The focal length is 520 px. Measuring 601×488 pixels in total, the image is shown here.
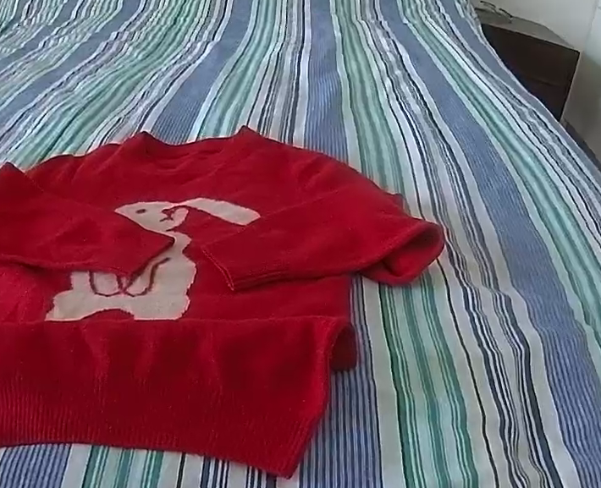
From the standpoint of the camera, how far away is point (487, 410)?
0.355 m

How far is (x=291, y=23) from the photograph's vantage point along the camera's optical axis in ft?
4.023

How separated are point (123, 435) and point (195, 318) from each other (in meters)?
0.101

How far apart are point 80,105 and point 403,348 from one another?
2.079 ft

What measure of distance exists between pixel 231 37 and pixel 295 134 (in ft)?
1.995

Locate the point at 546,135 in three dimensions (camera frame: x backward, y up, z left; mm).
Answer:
(-739, 187, -375)

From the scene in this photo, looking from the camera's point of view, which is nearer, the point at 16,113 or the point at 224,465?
the point at 224,465

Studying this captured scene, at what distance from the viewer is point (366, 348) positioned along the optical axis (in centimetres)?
39.4

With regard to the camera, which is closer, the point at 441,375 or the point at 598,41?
the point at 441,375

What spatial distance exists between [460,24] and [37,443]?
1455 mm

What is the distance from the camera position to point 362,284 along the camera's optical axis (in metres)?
0.455

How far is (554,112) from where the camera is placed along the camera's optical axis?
5.683 ft

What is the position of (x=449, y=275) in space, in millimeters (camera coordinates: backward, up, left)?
(-472, -25, -137)

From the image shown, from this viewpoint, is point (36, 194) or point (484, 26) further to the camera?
point (484, 26)

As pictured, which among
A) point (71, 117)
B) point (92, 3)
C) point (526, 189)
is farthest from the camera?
point (92, 3)

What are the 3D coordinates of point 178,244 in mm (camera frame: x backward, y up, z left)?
(-469, 1, 111)

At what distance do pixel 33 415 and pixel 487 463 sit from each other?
32.0 cm

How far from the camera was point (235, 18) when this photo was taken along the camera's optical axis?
1.265m

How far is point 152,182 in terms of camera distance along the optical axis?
0.558 m

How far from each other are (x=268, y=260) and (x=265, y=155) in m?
0.186

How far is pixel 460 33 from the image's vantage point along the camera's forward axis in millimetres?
1276

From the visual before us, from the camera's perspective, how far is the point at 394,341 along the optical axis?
404 mm

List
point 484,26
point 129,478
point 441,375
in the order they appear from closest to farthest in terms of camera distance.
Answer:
point 129,478 < point 441,375 < point 484,26
